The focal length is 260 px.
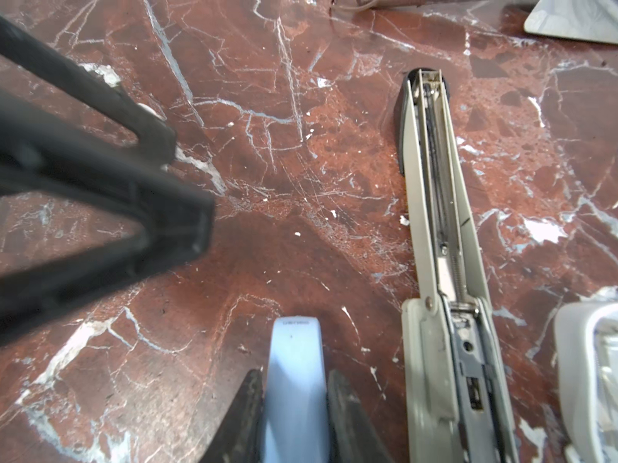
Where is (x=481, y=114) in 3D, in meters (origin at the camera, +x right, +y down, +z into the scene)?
(0.122, -0.079, 0.196)

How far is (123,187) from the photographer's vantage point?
0.045 metres

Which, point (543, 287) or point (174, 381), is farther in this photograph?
point (543, 287)

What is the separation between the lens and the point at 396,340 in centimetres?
13.6

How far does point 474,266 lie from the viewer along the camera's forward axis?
125mm

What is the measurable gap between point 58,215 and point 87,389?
0.352 feet

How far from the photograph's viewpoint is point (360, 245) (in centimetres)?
15.6

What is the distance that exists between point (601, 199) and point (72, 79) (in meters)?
0.273

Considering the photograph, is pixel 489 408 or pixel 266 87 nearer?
pixel 489 408

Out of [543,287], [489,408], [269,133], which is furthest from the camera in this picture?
[269,133]

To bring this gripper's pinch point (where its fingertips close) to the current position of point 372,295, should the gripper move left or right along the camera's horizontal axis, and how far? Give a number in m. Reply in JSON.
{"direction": "right", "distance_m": 0.042}

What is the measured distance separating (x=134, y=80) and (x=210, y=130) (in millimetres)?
91

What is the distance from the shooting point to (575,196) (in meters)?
0.170

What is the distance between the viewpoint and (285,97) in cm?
20.3

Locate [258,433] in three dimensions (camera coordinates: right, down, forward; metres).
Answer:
(-0.016, 0.059, 0.081)

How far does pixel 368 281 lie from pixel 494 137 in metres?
0.134

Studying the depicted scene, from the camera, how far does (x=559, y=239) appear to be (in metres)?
0.159

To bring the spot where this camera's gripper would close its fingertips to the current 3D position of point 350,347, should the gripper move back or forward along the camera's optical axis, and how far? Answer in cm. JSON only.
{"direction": "forward", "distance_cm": 4.0}

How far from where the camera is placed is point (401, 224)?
0.530ft

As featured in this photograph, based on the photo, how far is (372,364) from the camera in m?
0.131

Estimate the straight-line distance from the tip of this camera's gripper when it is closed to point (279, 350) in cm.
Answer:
1.2

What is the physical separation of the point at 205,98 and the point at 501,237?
22.3 cm

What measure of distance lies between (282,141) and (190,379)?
0.485ft

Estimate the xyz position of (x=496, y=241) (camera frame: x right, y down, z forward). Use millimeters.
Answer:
(107, 5, 158)

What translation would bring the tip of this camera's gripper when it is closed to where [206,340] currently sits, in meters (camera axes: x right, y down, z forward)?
(-0.047, 0.003, 0.040)

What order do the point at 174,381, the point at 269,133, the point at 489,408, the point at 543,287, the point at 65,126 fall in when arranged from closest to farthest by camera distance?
the point at 65,126
the point at 489,408
the point at 174,381
the point at 543,287
the point at 269,133

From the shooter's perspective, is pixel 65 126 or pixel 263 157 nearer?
pixel 65 126
